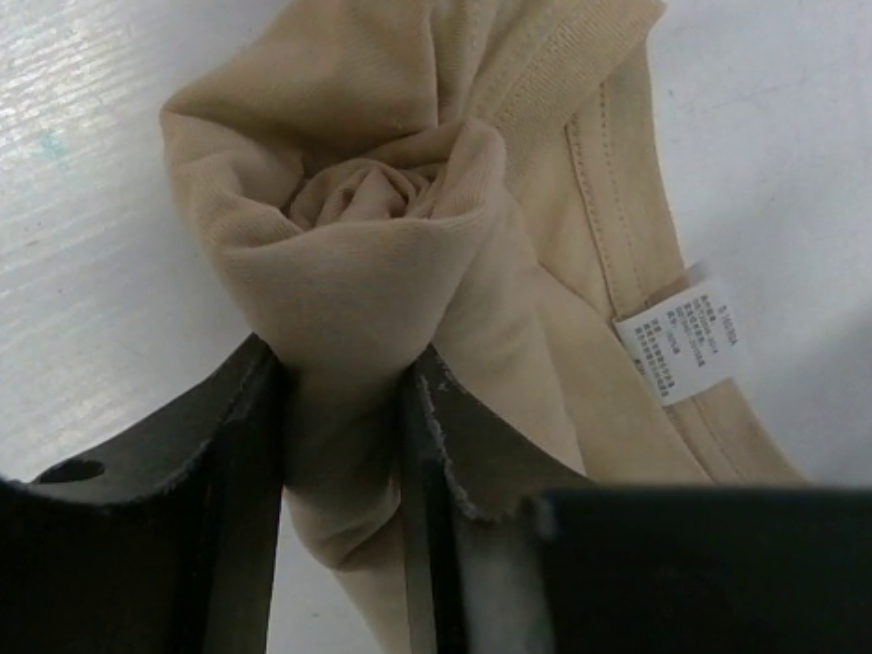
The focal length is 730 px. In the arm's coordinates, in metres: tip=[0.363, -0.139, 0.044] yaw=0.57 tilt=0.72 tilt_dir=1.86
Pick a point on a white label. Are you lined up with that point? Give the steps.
White label: at (682, 343)
Going straight down, the gripper lands at: (346, 341)
Error right in the image ≈ 0.103 m
Error up in the image ≈ -0.017 m
Image right, in the arm's axes = (cos(yaw), sin(yaw)) = (cos(0.57), sin(0.57)) = (0.842, 0.540)
Image up, in the arm's axes = (-sin(yaw), cos(yaw)) = (-0.540, 0.842)
Move = error right * image right + error up * image up = 0.103 * (0.842, 0.540) + (-0.017) * (-0.540, 0.842) = (0.096, 0.041) m
Goal = tip + move = (0.363, -0.139) + (0.096, 0.041) = (0.459, -0.098) m
Length of the move = sqrt(0.096^2 + 0.041^2) = 0.104 m
Lined up (within 0.02 m)? 0.104 >= 0.02, so no
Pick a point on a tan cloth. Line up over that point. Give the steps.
Tan cloth: at (422, 166)
Going straight down, the gripper lands at: (346, 341)
Error right in the image ≈ 0.018 m
Error up in the image ≈ 0.035 m
Image right, in the arm's axes = (cos(yaw), sin(yaw)) = (cos(0.57), sin(0.57)) = (0.842, 0.540)
Image up, in the arm's axes = (-sin(yaw), cos(yaw)) = (-0.540, 0.842)
Move = error right * image right + error up * image up = 0.018 * (0.842, 0.540) + 0.035 * (-0.540, 0.842) = (-0.004, 0.039) m
Goal = tip + move = (0.363, -0.139) + (-0.004, 0.039) = (0.359, -0.100) m
Length of the move = sqrt((-0.004)^2 + 0.039^2) = 0.039 m
Already lined up (within 0.02 m)? 0.039 >= 0.02, so no
